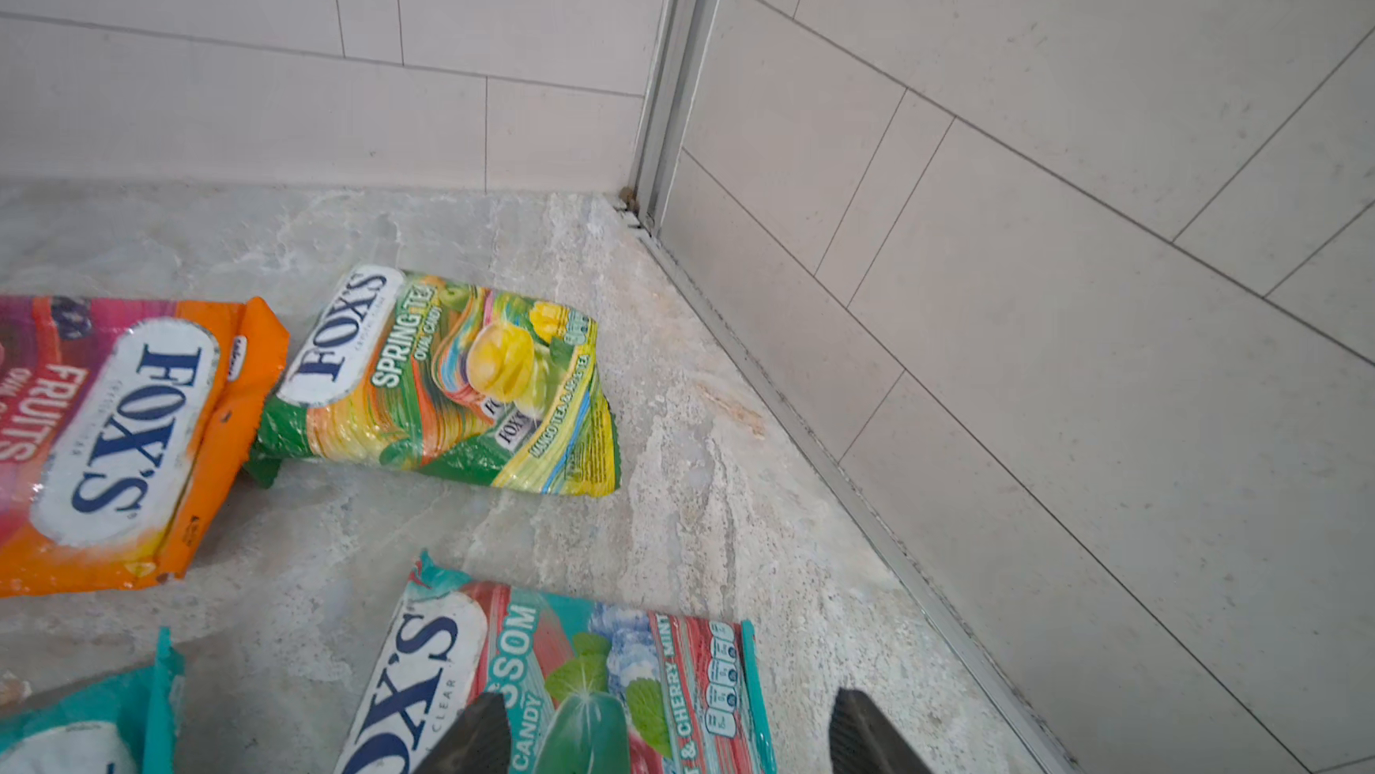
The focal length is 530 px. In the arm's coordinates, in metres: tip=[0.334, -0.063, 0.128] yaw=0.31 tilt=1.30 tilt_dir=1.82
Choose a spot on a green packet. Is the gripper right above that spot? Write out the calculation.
Green packet: at (442, 376)
Where the gripper would land: below the picture
Offset right in the picture ≈ -0.087 m
Offset up in the picture ≈ 0.167 m
Picture right, in the arm's axes = (cos(yaw), sin(yaw)) = (cos(0.31), sin(0.31)) = (0.952, 0.305)
Picture up, in the arm's axes = (-sin(yaw), cos(yaw)) = (-0.305, 0.952)
Move = offset right * picture right + offset up * picture up = -0.087 * (0.952, 0.305) + 0.167 * (-0.305, 0.952) = (-0.134, 0.132) m
New position = tip + move = (0.334, -0.063) + (-0.134, 0.132) = (0.200, 0.069) m
Length of the move = sqrt((-0.134)^2 + 0.132^2) = 0.188 m
Lined up (within 0.02 m)? 0.188 >= 0.02, so no
